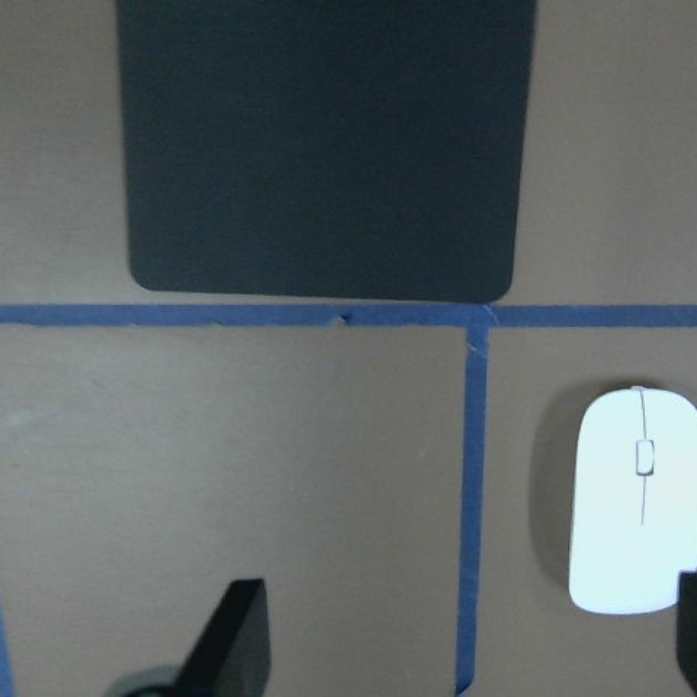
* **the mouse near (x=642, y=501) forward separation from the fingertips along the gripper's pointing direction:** 0.134 meters
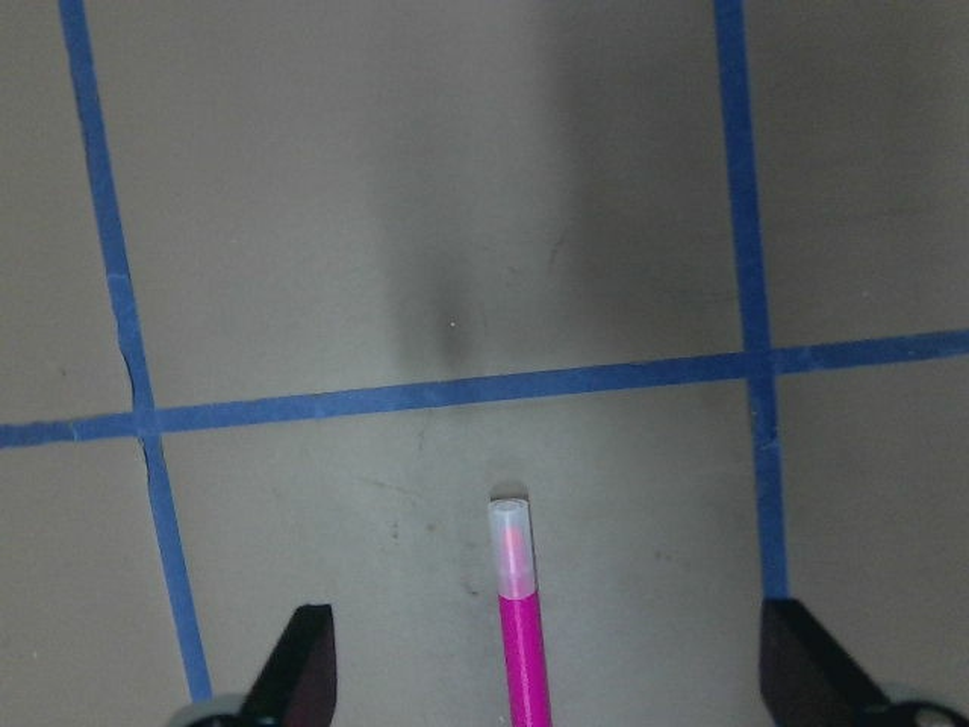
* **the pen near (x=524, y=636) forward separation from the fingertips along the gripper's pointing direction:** 0.115 meters
